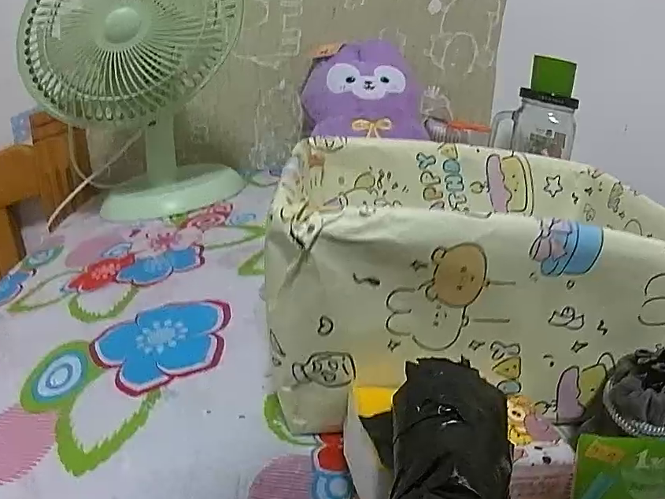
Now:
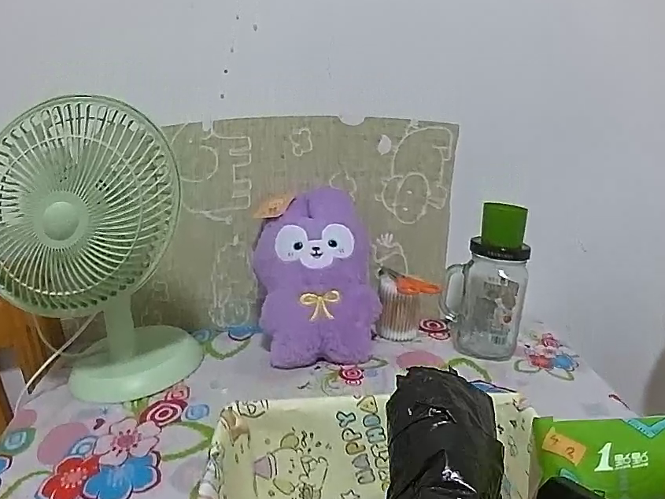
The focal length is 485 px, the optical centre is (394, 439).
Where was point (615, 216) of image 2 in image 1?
[654, 98]
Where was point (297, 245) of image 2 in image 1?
[349, 79]
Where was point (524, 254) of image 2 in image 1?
[573, 103]
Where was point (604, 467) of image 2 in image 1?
moved
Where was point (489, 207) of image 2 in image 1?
[538, 59]
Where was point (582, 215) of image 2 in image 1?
[623, 92]
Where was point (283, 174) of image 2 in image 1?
[333, 25]
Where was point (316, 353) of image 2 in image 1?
hidden
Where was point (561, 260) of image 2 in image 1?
[602, 132]
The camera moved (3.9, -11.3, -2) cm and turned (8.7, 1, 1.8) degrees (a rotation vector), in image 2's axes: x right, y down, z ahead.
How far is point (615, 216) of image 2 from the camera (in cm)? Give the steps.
Match in image 1: (654, 98)
Lens distortion: too large to triangulate
Depth by eye ≈ 64.0 cm
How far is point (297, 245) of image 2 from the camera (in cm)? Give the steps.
Match in image 1: (349, 79)
Lens distortion: too large to triangulate
Depth by eye ≈ 50.7 cm
